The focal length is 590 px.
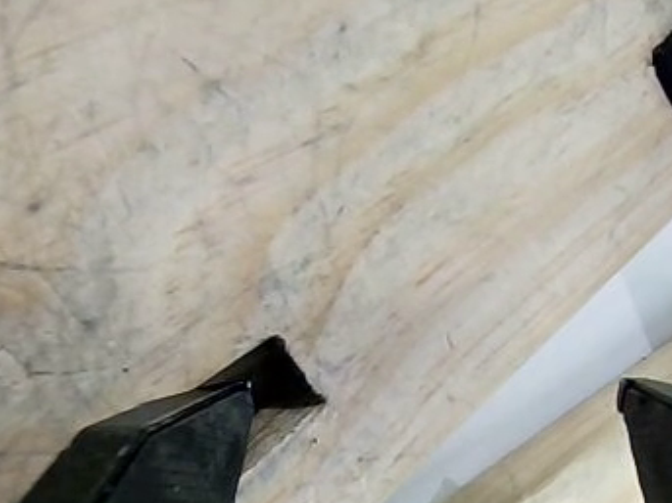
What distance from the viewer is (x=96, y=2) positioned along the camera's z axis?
10.5 cm

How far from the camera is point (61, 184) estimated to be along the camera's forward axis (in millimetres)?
99

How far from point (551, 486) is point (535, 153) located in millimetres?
70

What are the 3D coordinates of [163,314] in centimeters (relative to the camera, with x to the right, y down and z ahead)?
(-2.6, 1.0, 9.9)

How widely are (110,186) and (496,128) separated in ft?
0.233

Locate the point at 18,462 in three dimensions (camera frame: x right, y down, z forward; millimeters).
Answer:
(-45, 31, 90)

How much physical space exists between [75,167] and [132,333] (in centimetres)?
2.6

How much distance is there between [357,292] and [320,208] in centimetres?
1.6

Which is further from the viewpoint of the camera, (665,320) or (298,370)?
(665,320)

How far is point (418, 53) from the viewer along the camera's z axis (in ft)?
0.395

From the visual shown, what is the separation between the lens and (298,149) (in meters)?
0.110

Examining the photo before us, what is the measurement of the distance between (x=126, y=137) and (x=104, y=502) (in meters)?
0.059

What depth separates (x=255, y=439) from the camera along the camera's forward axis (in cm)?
10.0

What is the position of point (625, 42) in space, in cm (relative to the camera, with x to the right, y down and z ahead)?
(6.6, -4.7, 13.6)

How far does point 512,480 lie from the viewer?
119mm

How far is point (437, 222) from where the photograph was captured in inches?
4.54

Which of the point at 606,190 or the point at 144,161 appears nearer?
the point at 144,161

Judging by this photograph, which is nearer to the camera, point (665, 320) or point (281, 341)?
point (281, 341)

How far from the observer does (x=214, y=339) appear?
3.96 inches

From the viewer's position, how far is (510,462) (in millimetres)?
125
